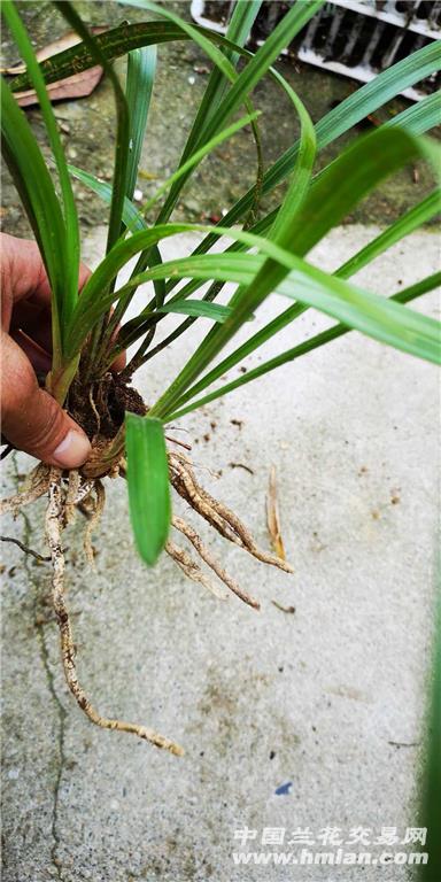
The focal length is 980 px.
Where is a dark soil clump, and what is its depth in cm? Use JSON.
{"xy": [103, 404], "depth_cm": 39.3}
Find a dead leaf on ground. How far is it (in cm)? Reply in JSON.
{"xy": [275, 517], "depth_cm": 50.9}
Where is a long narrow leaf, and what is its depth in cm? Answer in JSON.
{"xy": [138, 106], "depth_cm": 34.9}
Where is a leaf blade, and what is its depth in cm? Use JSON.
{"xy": [148, 485], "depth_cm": 27.1}
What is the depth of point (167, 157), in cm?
61.2
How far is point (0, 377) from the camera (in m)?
0.32
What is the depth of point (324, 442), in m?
0.54
